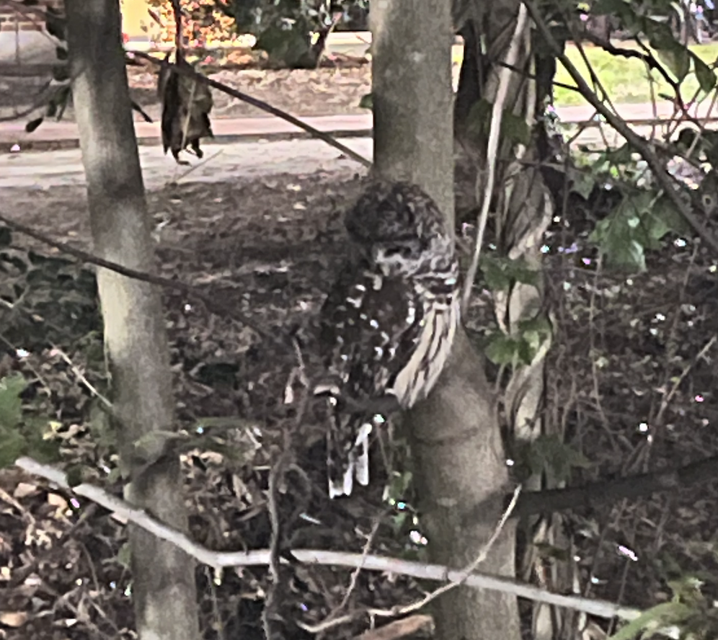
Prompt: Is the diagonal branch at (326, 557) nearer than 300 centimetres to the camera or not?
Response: Yes

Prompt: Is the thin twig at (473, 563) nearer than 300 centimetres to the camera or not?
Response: Yes

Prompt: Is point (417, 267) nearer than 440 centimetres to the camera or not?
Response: Yes

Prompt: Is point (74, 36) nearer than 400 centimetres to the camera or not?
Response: Yes

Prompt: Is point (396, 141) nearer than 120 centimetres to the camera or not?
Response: No

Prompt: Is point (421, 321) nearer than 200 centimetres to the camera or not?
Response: No

